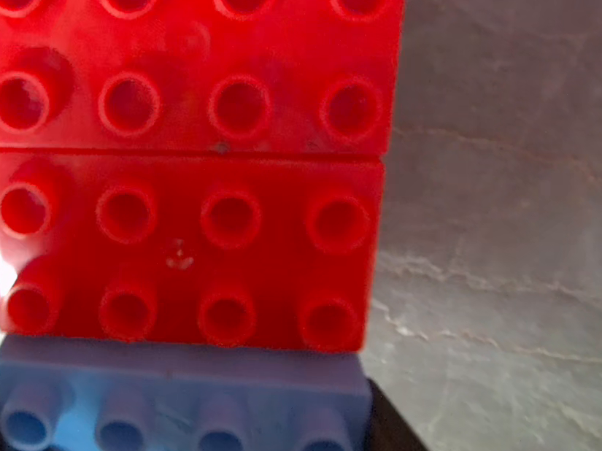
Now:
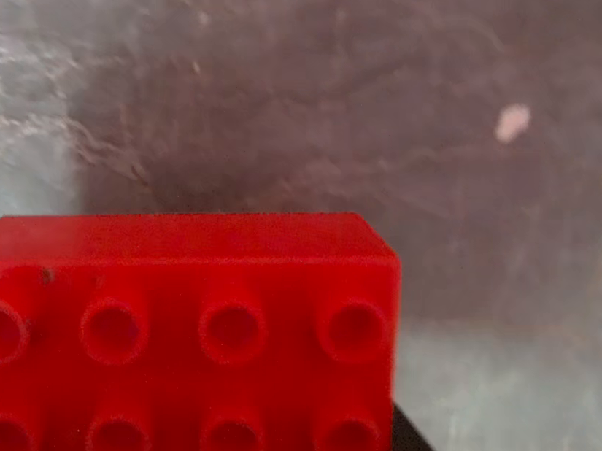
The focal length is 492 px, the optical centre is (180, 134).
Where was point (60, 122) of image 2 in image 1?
out of view
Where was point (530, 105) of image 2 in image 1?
out of view
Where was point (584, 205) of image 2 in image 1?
out of view
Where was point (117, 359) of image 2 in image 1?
moved
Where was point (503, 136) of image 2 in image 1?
out of view
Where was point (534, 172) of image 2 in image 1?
[587, 0]
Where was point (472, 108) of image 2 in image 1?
out of view
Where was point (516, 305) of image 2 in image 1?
[542, 133]
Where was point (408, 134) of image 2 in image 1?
out of view
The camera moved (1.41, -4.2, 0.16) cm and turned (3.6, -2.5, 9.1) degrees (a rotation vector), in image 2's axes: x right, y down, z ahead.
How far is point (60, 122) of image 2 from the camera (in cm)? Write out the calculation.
In image 1: out of view, so can't triangulate
Estimated depth ≈ 10.5 cm
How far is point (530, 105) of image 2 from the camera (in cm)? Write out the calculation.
In image 1: out of view, so can't triangulate
Estimated depth ≈ 10.1 cm
